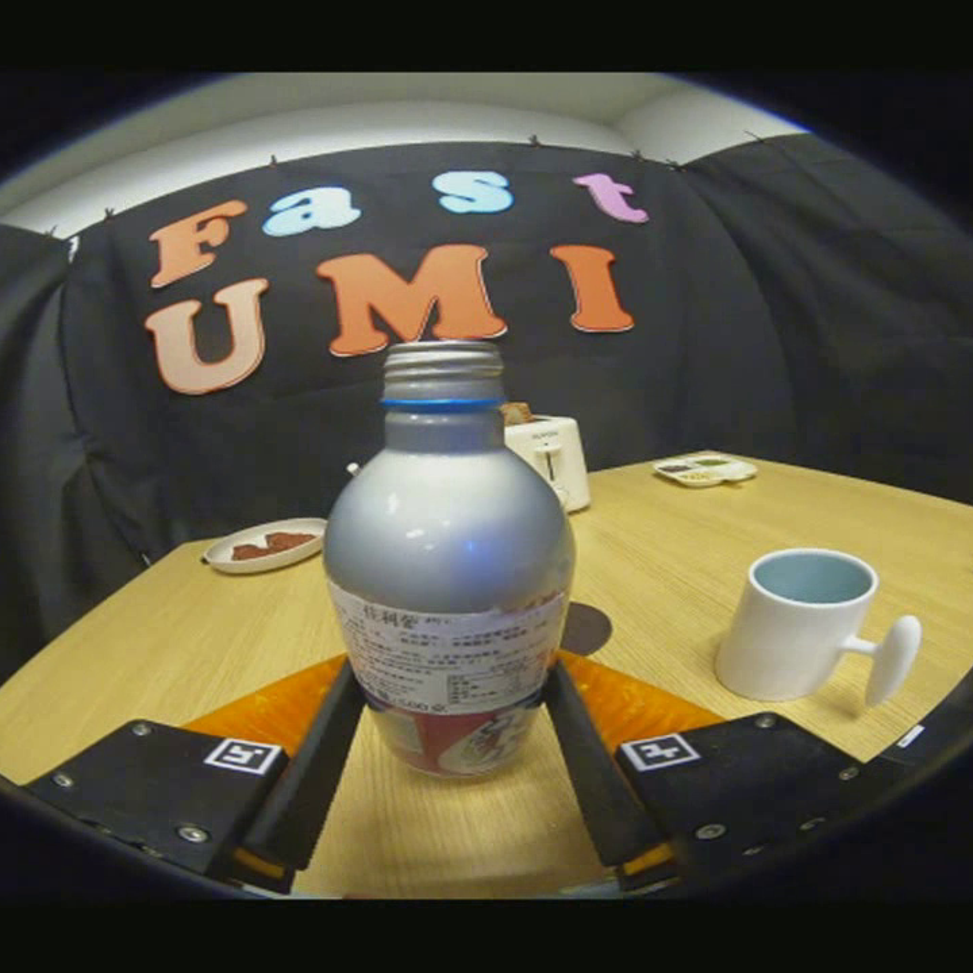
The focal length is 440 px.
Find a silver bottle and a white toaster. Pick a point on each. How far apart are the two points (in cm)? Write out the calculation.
Silver bottle: at (450, 541), depth ≈ 8.9 cm
White toaster: at (552, 461), depth ≈ 55.5 cm
Offset across the image ≈ 16.1 cm
Depth offset = 55.5 − 8.9 = 46.6 cm
Straight-line distance = √(offset across the image² + depth offset²) = √(16.1² + 46.6²) = 49.3 cm
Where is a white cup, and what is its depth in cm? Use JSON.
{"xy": [800, 625], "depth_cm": 13.6}
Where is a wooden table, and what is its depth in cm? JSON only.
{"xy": [172, 649], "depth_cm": 35.4}
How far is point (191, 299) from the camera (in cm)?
67.2
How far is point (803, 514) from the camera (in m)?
0.386
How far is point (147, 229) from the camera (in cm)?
59.5
